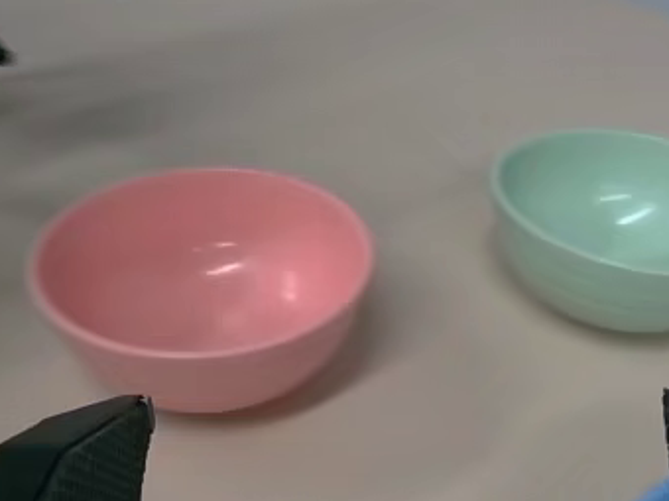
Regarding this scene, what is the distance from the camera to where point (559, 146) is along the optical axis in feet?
1.297

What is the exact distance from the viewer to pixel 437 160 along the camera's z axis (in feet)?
1.547

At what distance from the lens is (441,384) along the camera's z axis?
1.017 feet

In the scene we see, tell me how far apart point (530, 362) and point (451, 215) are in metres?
0.116

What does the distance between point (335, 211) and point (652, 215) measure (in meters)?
0.173

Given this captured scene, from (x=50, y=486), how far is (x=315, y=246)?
277 millimetres

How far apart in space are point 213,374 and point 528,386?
0.133 meters

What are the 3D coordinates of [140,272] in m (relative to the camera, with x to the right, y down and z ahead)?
(-0.081, 0.009, 0.328)

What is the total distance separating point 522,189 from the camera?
381 millimetres

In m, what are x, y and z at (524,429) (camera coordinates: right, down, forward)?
(0.073, 0.069, 0.294)

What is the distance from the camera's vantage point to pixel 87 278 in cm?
30.7

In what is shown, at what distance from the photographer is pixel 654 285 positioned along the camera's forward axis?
0.307 metres

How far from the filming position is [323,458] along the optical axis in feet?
0.901

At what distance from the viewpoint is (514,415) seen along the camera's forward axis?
0.980 feet

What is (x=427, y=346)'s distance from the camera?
12.91 inches

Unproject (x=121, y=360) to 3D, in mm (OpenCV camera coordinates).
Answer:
(-70, 36, 254)

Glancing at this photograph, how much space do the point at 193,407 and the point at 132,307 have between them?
2.64 inches
